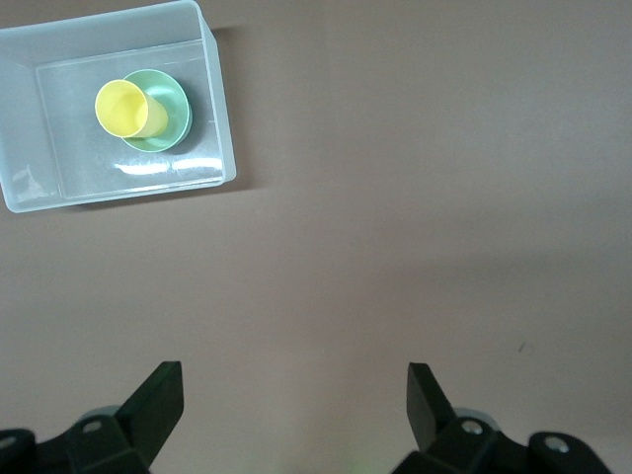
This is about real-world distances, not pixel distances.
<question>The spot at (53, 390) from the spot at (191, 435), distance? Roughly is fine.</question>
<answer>10 inches</answer>
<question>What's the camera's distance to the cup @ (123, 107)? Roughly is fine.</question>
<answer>22 inches</answer>
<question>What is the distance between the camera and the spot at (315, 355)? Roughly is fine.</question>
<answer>26 inches</answer>
